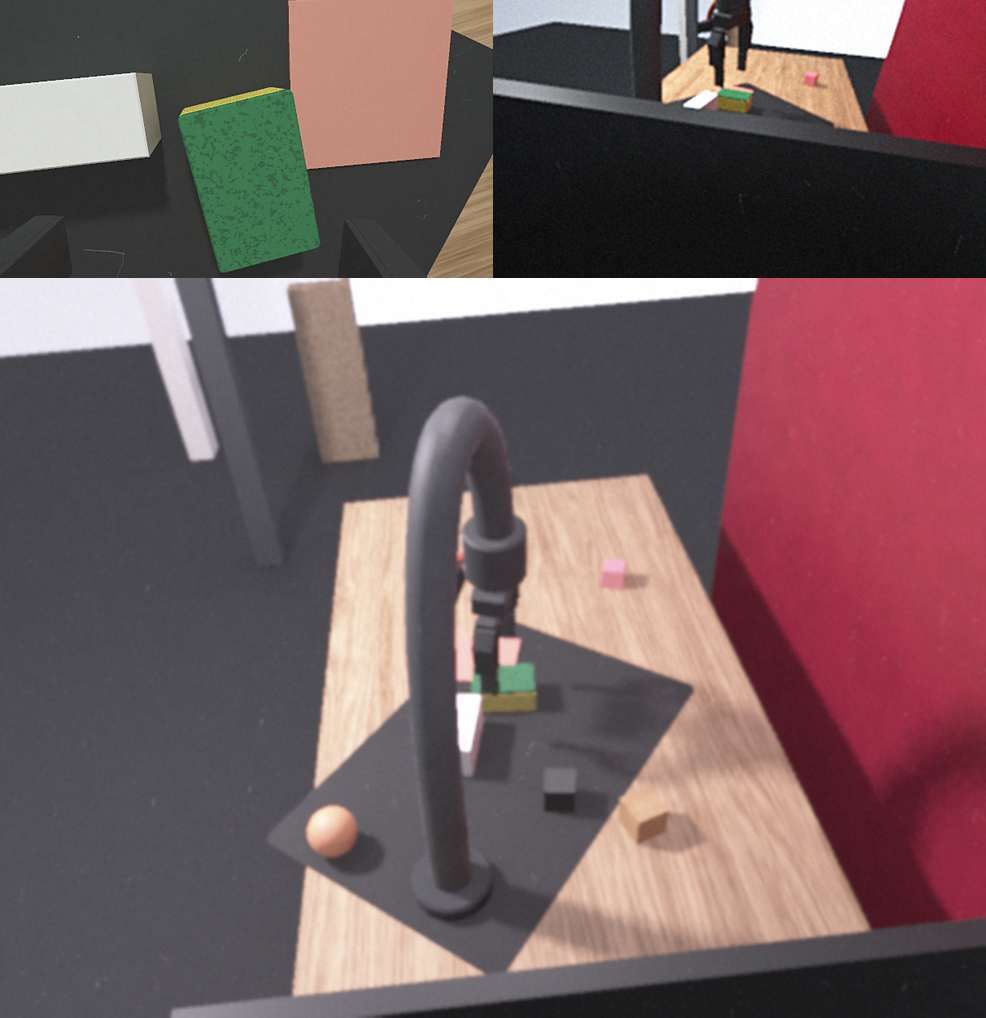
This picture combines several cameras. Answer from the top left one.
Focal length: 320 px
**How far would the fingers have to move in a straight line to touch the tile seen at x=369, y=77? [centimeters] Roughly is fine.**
14 cm

